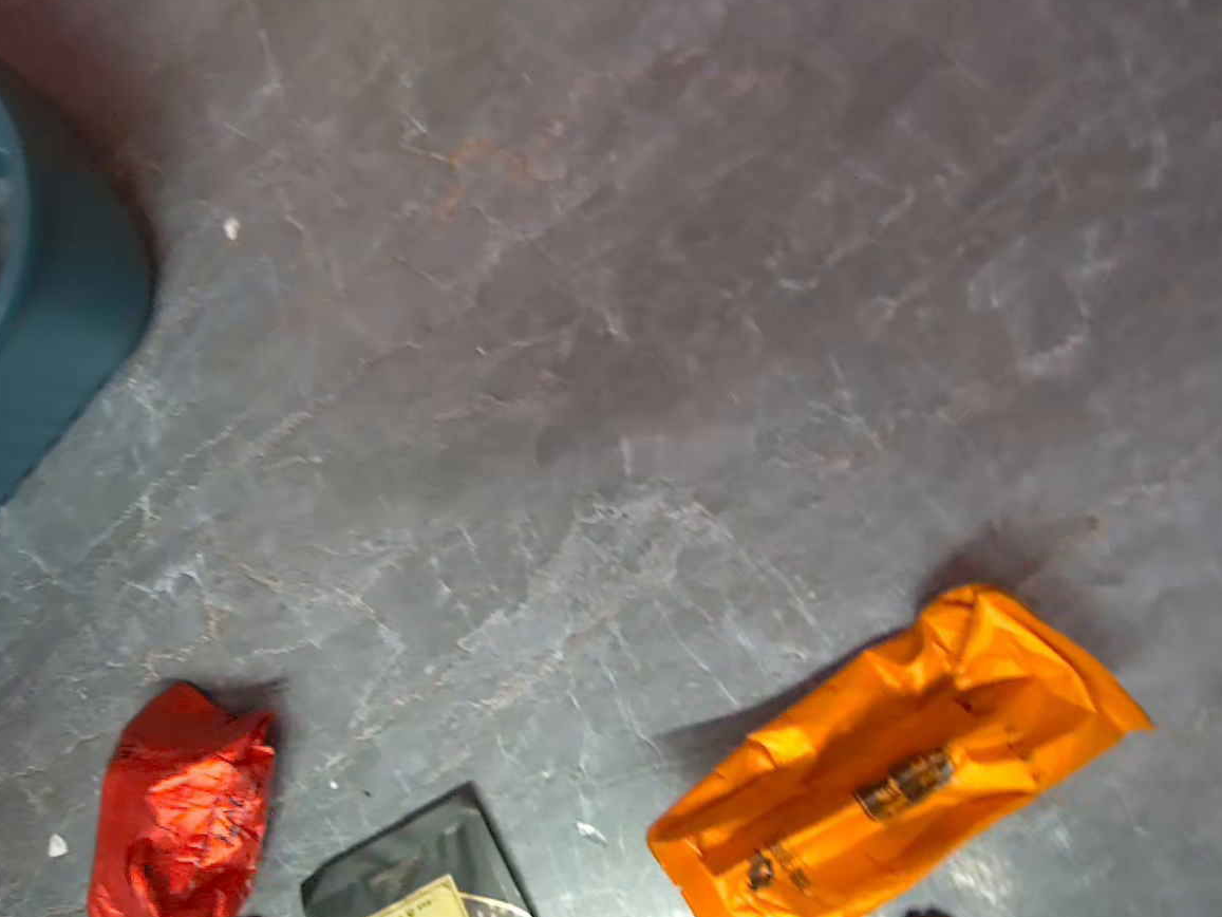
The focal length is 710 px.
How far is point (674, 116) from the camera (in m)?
0.240
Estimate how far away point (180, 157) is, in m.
0.278
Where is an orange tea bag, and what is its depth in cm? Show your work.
Pixel: (967, 712)
Endpoints: (689, 905), (1072, 644)
Size in the image = sqrt((1072 - 689)^2 + (905 - 644)^2) = 463 px
Actual size ≈ 12.5 cm
Depth = focal length * actual size / size in the image = 710 * 12.5 / 463 = 19.2 cm
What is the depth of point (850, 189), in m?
0.229
